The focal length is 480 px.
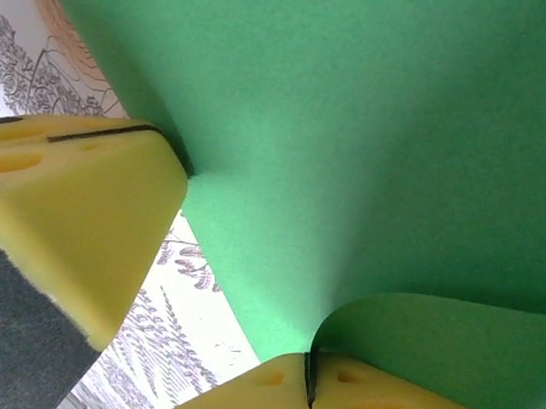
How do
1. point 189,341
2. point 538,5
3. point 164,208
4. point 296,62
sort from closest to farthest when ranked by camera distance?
point 538,5, point 296,62, point 164,208, point 189,341

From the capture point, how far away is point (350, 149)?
0.224 feet

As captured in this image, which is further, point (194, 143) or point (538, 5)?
point (194, 143)

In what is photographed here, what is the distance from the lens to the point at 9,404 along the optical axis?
85mm

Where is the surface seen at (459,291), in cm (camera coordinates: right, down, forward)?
(2.7, 1.3, 6.6)

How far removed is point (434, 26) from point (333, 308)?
0.185 feet

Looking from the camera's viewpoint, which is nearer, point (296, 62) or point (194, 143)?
point (296, 62)

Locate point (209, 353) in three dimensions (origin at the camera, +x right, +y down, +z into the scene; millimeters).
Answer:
(-20, 48, 155)

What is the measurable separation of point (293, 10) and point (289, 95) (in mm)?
13

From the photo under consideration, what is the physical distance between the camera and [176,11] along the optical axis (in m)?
0.082

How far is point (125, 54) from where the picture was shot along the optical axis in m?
0.100

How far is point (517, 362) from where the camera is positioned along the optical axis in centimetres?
6.0

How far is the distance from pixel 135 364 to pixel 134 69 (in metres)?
0.176

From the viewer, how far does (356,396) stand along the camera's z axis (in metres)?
0.072

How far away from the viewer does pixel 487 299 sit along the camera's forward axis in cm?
6.3

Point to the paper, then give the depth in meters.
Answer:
[397,86], 0.058 meters

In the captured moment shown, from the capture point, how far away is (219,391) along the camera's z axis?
0.075m

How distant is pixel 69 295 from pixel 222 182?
35 millimetres
